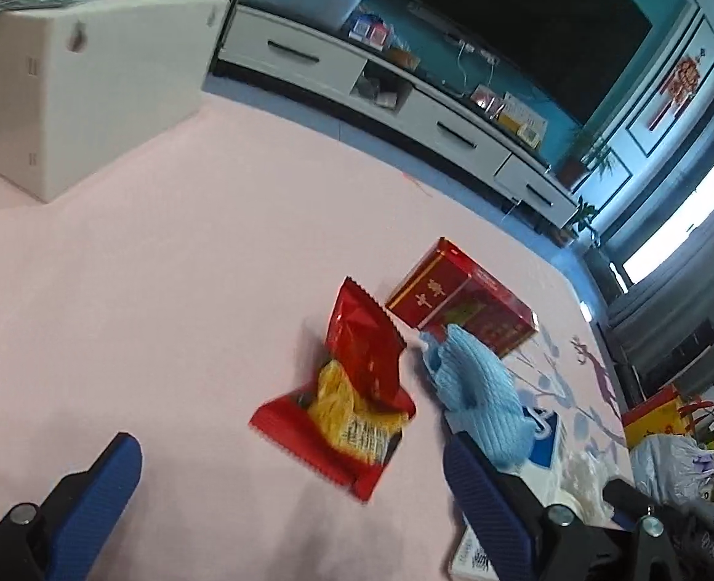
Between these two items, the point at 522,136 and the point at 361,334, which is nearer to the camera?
the point at 361,334

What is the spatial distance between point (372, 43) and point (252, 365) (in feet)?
5.693

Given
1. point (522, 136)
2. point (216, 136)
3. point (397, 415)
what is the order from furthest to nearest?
1. point (522, 136)
2. point (216, 136)
3. point (397, 415)

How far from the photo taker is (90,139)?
18.4 cm

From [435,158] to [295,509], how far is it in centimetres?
191.5

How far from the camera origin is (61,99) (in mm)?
137

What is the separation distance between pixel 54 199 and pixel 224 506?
0.207 m

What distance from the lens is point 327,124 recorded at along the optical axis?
159.0 centimetres

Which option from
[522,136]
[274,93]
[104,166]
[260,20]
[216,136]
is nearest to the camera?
[104,166]

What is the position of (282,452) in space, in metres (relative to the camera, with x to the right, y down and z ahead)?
(-0.033, 0.074, 0.159)

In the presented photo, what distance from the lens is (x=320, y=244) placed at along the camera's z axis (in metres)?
0.268

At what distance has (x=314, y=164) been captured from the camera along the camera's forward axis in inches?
13.48

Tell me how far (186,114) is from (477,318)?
29.8cm

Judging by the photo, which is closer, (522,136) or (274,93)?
(274,93)

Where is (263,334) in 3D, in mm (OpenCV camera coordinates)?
(-50, 23, 195)

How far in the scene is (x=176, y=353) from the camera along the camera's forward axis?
0.532ft

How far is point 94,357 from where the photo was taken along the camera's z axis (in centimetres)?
13.8

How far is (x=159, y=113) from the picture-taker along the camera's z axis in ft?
0.818

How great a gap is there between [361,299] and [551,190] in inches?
86.32

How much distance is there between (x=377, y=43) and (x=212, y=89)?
2.481ft

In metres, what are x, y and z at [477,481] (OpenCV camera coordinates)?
(0.035, 0.050, 0.090)

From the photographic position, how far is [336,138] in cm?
152.1

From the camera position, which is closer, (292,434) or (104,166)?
(292,434)
